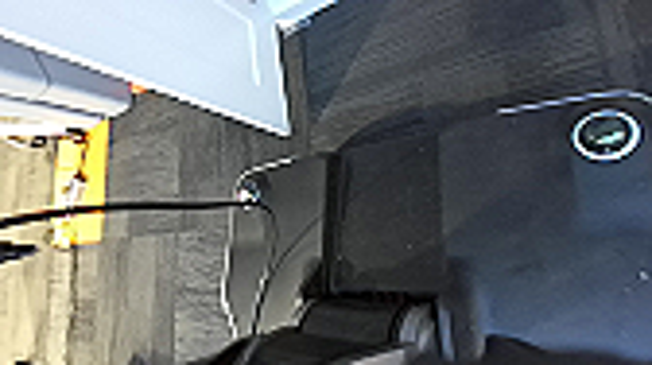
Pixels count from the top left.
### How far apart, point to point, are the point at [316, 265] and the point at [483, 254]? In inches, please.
9.8

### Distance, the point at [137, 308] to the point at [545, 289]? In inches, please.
55.2

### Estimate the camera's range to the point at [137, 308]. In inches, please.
52.2

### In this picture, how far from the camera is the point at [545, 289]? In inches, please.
14.5

